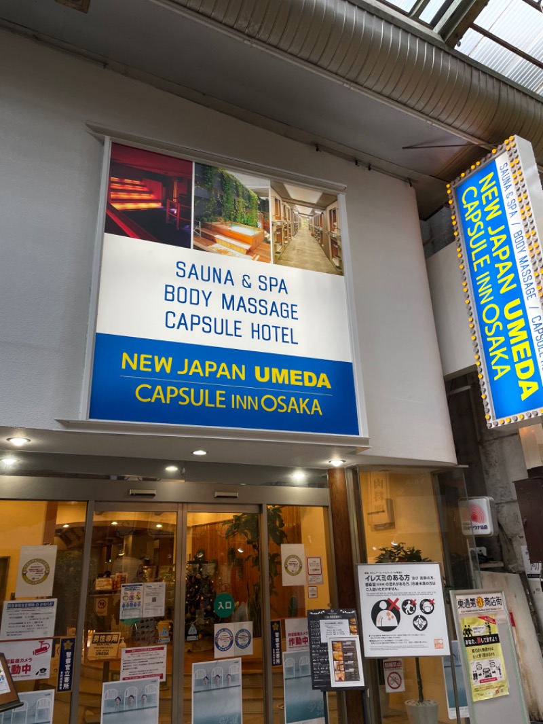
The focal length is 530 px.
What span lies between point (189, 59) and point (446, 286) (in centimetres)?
360

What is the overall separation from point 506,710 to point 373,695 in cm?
117

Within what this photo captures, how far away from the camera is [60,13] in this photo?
4469 millimetres

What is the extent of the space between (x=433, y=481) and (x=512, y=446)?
1.68 m

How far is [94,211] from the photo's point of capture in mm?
4363

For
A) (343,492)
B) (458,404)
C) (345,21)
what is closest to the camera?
(345,21)

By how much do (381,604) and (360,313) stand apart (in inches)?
107

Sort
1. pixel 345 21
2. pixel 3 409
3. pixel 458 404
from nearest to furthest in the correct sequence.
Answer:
pixel 3 409 → pixel 345 21 → pixel 458 404

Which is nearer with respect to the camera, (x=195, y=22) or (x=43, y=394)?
(x=43, y=394)

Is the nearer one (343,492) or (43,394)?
(43,394)

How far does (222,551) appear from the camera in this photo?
5.04m

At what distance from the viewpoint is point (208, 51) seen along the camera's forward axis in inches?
190

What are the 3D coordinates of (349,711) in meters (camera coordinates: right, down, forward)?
(0.72, 3.23, 4.86)

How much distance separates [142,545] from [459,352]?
378 centimetres

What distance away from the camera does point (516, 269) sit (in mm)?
4828

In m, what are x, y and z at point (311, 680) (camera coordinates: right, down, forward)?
(0.37, 2.93, 4.83)

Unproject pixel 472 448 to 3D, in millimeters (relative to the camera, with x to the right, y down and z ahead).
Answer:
(2708, 1165, 7070)

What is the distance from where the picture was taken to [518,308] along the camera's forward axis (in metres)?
4.74

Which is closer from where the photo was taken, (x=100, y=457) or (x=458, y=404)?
(x=100, y=457)

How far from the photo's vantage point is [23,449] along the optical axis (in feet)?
14.3

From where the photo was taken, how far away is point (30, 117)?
14.2 feet

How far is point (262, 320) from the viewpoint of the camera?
458 centimetres

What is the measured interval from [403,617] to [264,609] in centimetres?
128
